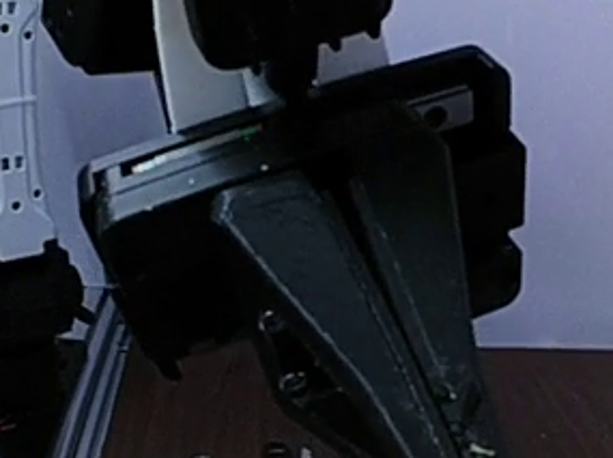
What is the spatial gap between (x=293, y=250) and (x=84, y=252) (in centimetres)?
65.9

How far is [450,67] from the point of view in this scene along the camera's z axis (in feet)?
0.542

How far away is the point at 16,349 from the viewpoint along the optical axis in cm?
51.4

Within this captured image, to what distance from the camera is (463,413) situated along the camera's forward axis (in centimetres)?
11.5

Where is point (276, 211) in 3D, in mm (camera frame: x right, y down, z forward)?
(-6, -3, 135)

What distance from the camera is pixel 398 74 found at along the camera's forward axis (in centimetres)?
16.4

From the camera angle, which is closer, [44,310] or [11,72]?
[11,72]

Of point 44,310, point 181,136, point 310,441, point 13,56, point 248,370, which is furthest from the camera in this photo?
point 248,370

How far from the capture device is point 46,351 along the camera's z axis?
0.535 metres

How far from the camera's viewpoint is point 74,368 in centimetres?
62.8

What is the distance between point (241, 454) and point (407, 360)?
460mm

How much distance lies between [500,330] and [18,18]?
0.607 meters

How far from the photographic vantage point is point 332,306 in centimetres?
12.5

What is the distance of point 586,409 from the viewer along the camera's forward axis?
2.090ft

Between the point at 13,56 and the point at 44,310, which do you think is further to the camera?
the point at 44,310

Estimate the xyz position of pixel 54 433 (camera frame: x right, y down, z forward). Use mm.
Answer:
(-200, 157, 537)

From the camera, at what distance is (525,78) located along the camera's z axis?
0.700 meters

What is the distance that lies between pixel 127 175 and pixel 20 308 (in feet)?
1.253

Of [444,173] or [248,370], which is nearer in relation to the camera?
[444,173]

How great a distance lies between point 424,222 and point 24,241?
1.364 feet

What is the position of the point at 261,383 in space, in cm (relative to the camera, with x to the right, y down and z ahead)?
(-4.1, 13.7, 63.9)

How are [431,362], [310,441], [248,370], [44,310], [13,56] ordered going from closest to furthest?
[431,362] < [13,56] < [44,310] < [310,441] < [248,370]

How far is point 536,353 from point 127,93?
0.489 meters
